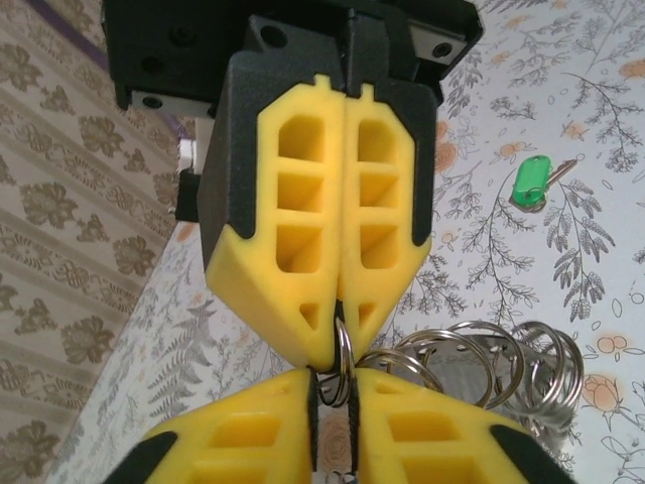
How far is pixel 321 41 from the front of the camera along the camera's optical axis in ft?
0.285

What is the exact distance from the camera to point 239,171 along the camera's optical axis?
76mm

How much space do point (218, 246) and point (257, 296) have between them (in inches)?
0.54

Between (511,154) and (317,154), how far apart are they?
0.290m

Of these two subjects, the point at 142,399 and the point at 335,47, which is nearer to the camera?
the point at 335,47

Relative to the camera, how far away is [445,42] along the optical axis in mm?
114

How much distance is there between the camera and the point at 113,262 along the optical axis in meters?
0.595

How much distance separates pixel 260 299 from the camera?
8.2 centimetres

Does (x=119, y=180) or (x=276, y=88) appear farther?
(x=119, y=180)

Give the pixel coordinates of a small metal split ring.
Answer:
[343,356]

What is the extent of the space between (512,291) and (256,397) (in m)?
0.229

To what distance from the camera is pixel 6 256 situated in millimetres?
491

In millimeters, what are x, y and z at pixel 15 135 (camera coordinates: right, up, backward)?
(-417, 144, -522)

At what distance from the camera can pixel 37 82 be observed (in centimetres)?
55.4

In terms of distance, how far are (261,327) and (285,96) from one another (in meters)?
0.052

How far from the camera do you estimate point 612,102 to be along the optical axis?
29.5 cm

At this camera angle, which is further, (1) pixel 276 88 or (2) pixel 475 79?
(2) pixel 475 79

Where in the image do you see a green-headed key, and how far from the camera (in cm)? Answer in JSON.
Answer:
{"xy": [528, 186], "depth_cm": 29.2}

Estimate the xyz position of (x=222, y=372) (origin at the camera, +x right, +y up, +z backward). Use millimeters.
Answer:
(-101, -126, -379)
